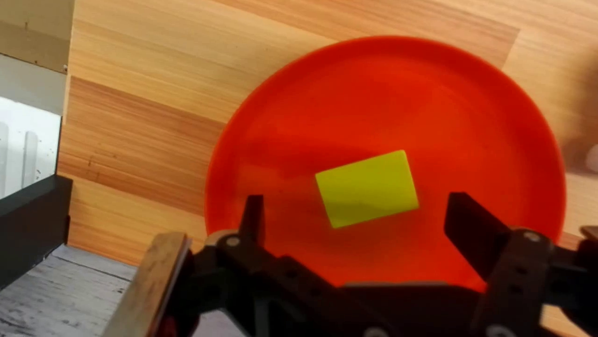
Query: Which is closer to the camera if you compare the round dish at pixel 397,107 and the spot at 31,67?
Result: It's the round dish at pixel 397,107.
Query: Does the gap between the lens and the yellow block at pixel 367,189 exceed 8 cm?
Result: Yes
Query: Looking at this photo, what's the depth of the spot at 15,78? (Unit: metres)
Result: I'd estimate 0.250 m.
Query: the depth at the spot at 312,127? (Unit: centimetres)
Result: Looks like 19.5 cm.
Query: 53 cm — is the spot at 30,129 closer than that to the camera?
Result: Yes
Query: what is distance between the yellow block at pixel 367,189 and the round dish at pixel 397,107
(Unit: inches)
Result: Straight line: 1.9 in.
